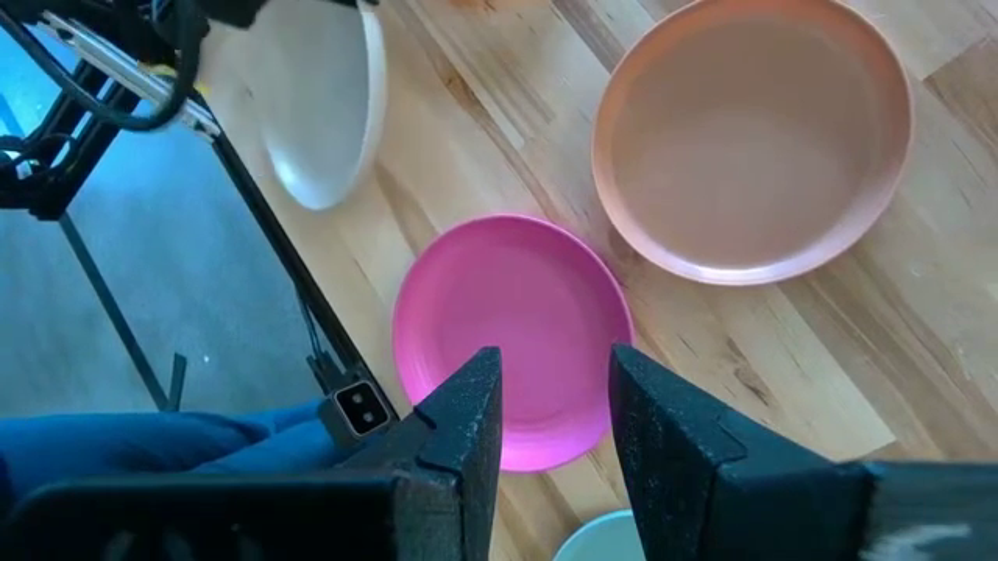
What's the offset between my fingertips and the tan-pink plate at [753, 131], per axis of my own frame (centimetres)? Along the gripper's own axes, the tan-pink plate at [753, 131] is offset from the fingertips by 15.1 centimetres to the right, 3.2 centimetres up and 25.0 centimetres forward.
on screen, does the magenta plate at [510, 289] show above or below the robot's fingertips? In the photo, the magenta plate at [510, 289] is above the robot's fingertips.
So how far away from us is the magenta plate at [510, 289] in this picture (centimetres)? The magenta plate at [510, 289] lies at roughly 40.2 centimetres from the camera.
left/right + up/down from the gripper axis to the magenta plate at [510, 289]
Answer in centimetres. The in-plane displacement from the gripper axis to the magenta plate at [510, 289] amounts to 0.9 centimetres to the left and 9.1 centimetres down.
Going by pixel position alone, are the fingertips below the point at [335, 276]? Yes.
